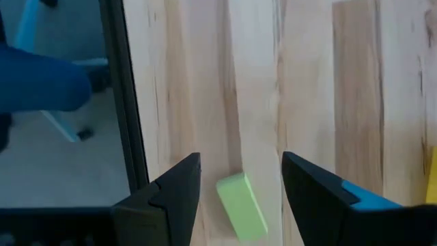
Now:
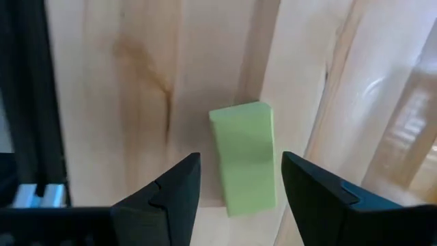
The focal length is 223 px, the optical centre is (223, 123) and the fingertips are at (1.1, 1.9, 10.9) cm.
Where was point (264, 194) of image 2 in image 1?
[256, 226]
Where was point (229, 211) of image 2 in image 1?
[236, 240]
